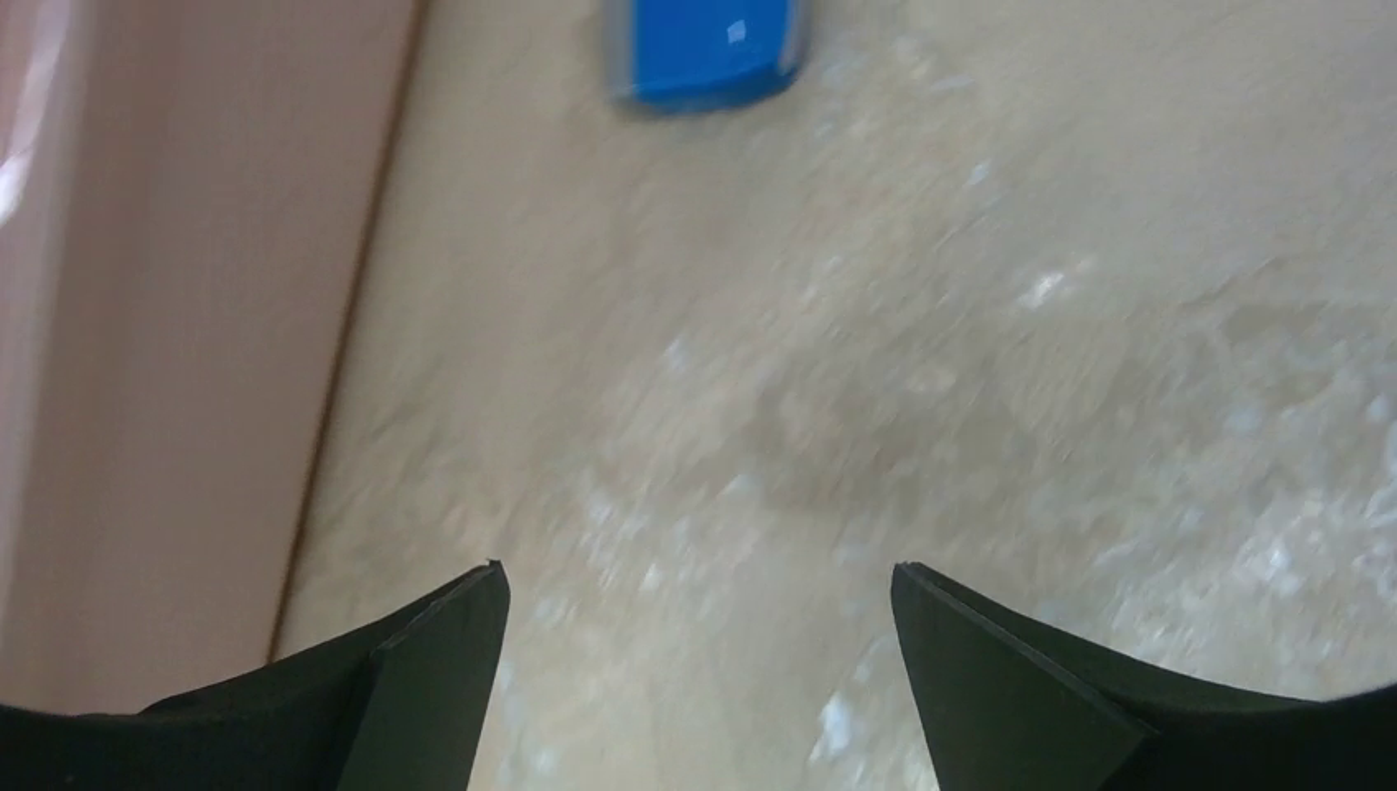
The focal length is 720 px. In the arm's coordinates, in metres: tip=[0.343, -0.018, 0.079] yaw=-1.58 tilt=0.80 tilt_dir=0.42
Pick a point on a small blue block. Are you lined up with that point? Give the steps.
Small blue block: pixel (705, 50)
Where the gripper would land, going straight down: (793, 522)
Error right in the image: about -0.016 m
Error up in the image: about 0.129 m
Image right, in the arm's axes = (cos(yaw), sin(yaw)) = (cos(-1.58), sin(-1.58)) = (-0.009, -1.000)
Image up, in the arm's axes = (-sin(yaw), cos(yaw)) = (1.000, -0.009)
Move = error right * image right + error up * image up = -0.016 * (-0.009, -1.000) + 0.129 * (1.000, -0.009) = (0.129, 0.015) m
Goal = tip + move = (0.343, -0.018) + (0.129, 0.015) = (0.472, -0.003) m
Length of the move = sqrt(0.129^2 + 0.015^2) = 0.130 m
Lined up (within 0.02 m)? 0.130 >= 0.02, so no
